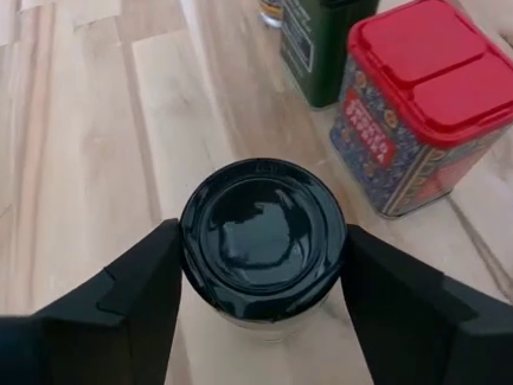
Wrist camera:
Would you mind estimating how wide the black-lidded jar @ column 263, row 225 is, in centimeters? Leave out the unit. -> 4.3
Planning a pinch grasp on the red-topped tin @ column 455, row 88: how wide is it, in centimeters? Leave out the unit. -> 6.4
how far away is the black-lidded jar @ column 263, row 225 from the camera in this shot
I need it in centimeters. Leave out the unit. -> 9.9
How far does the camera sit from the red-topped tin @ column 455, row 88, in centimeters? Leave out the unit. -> 13.9
